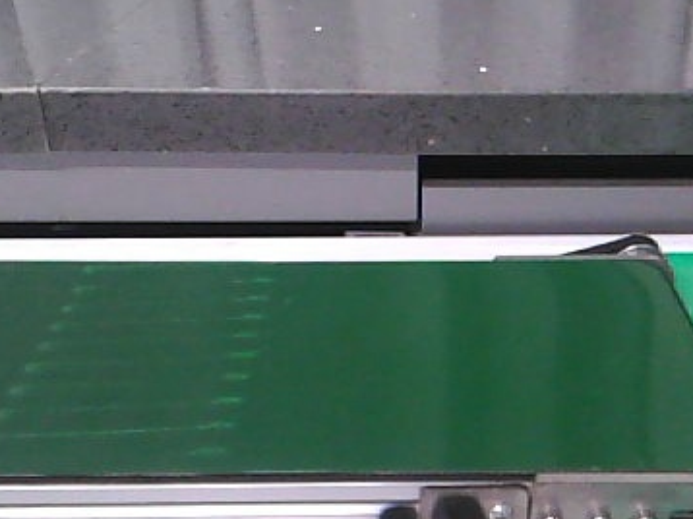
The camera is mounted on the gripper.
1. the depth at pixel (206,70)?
606 mm.
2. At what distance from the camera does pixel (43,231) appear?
630 mm.
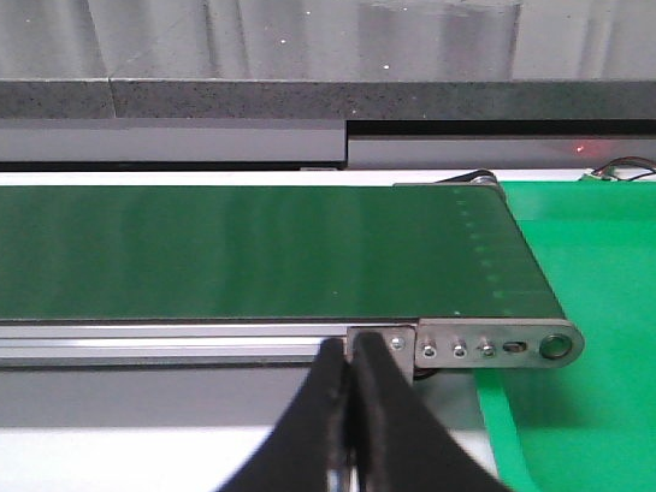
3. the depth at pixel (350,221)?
377 mm.
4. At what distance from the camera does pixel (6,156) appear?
605 mm.
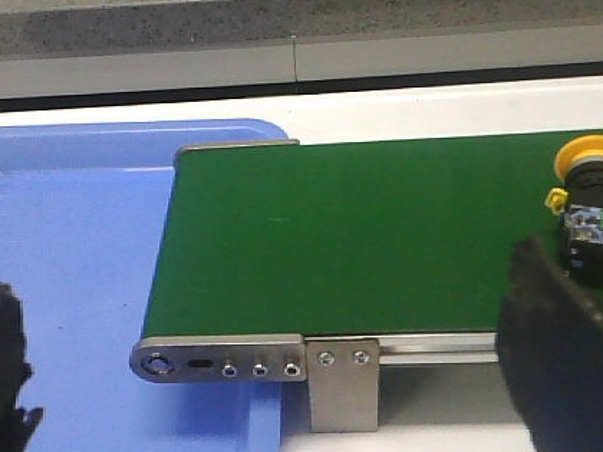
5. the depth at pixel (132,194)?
517 mm.
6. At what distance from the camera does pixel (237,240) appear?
379 mm.
